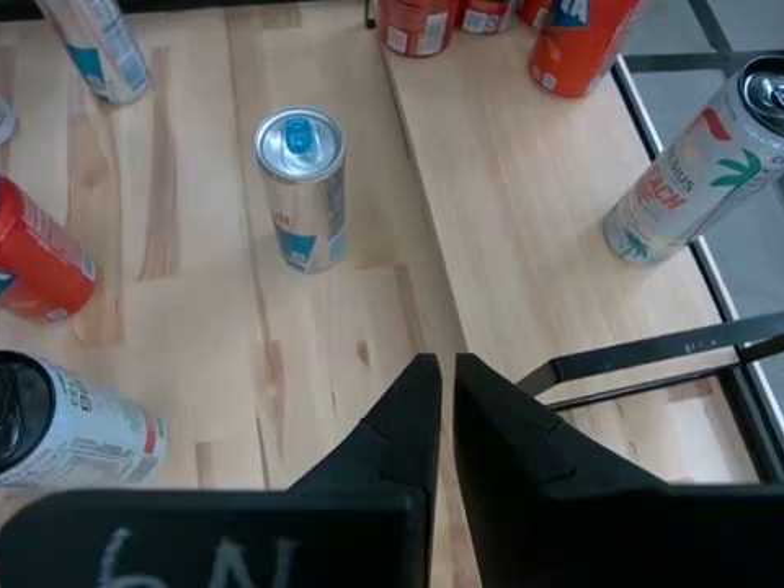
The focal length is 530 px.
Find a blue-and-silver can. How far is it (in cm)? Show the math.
Position in the image: (299, 139)
Edge pixels: (267, 189), (343, 189)
Span in the image = 343 - 267 = 76 px
Actual span ≈ 4.7 cm
Depth = focal length · actual span / span in the image = 530 · 4.7 / 76 = 32.8 cm
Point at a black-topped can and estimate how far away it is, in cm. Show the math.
Position in the image: (20, 425)
Edge pixels: (39, 358), (39, 485)
Span in the image = 485 - 358 = 127 px
Actual span ≈ 5.8 cm
Depth = focal length · actual span / span in the image = 530 · 5.8 / 127 = 24.2 cm
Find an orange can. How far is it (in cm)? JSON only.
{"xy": [587, 30], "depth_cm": 38.5}
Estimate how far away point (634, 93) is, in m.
0.51
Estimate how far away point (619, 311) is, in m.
0.39
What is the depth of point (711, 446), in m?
0.40
